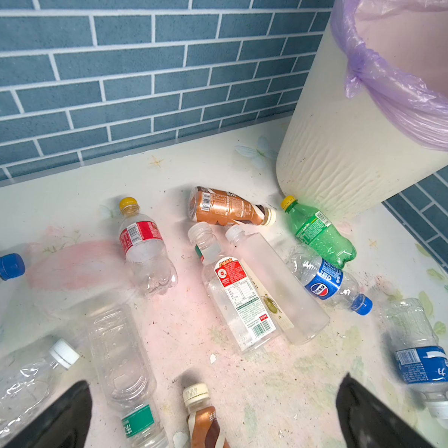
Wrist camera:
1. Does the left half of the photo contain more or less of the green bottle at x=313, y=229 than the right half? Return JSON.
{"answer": "less"}
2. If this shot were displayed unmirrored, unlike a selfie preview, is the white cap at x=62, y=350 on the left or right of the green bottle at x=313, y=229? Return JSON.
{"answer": "left"}
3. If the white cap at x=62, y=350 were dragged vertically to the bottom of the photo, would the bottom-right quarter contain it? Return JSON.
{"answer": "no"}
